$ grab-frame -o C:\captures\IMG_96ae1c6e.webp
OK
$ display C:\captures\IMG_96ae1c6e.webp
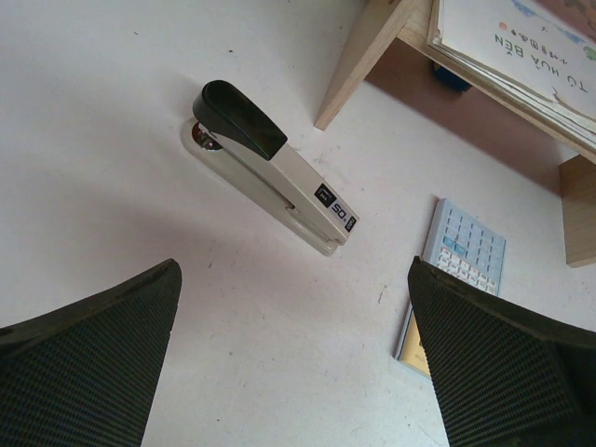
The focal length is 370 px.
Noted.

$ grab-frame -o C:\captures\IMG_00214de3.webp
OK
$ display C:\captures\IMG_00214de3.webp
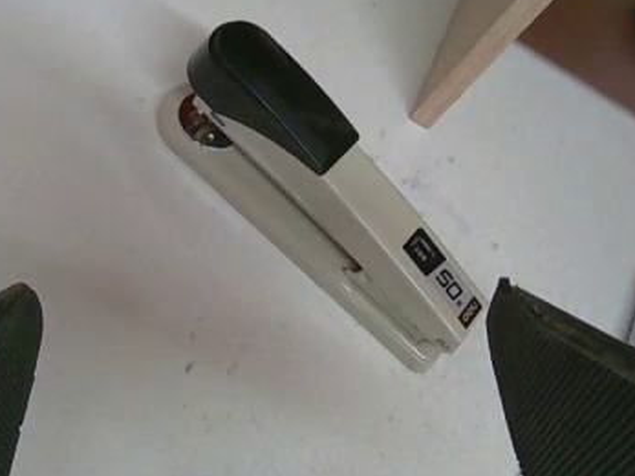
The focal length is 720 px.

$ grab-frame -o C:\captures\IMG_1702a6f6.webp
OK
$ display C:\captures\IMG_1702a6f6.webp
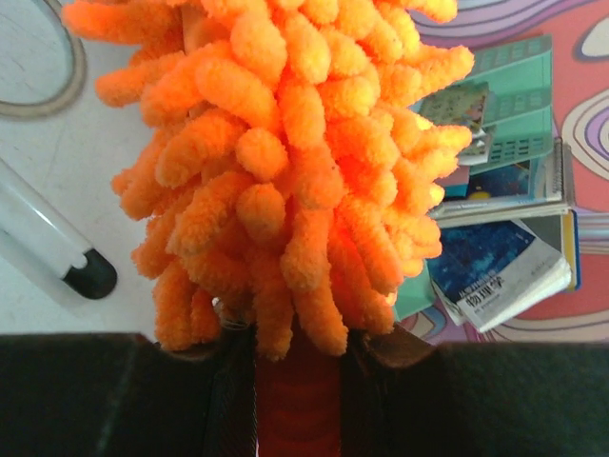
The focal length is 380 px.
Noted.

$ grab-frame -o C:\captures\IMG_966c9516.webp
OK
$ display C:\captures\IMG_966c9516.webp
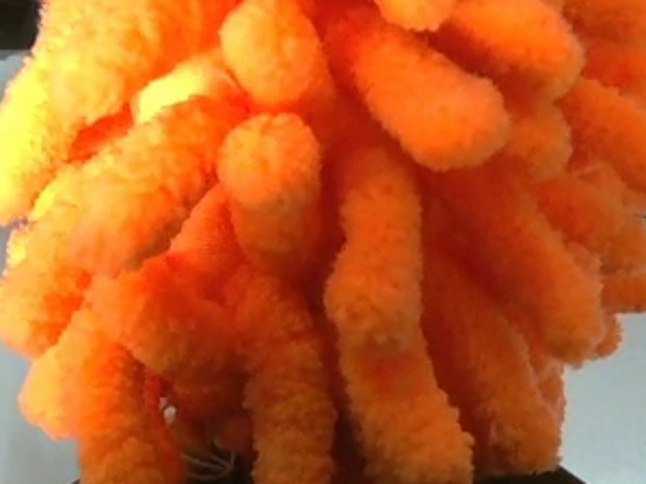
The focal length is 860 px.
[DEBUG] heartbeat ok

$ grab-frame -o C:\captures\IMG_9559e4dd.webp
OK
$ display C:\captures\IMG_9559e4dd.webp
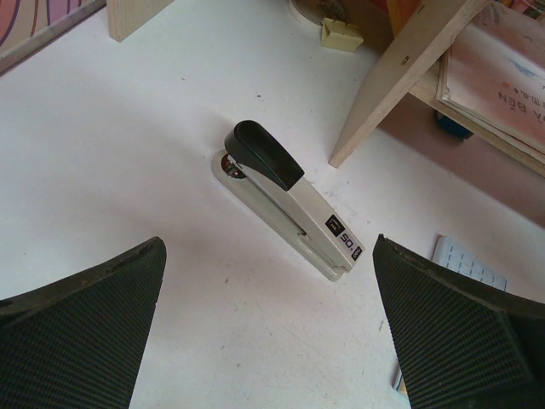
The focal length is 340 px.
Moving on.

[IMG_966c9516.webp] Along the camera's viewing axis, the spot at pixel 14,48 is 45 centimeters out.
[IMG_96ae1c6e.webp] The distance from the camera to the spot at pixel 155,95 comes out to 29 centimeters.
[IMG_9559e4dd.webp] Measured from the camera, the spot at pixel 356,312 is 28 centimeters away.
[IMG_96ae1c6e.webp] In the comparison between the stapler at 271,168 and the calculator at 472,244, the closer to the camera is the stapler.
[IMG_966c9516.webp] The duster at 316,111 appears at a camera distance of 8 centimeters.
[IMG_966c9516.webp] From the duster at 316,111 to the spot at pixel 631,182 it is 4 centimeters.
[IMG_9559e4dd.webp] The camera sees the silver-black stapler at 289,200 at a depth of 26 centimeters.
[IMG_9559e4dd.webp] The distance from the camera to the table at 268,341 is 25 centimeters.
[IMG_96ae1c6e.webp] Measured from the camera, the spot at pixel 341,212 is 27 centimeters away.
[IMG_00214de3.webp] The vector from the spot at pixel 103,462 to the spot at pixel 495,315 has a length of 15 centimeters.
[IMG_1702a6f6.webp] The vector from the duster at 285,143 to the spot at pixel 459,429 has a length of 7 centimeters.
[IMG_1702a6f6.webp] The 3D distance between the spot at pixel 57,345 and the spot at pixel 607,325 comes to 72 centimeters.
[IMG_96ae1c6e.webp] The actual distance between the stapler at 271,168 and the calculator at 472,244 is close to 21 centimeters.
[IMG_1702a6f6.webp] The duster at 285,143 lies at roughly 8 centimeters from the camera.
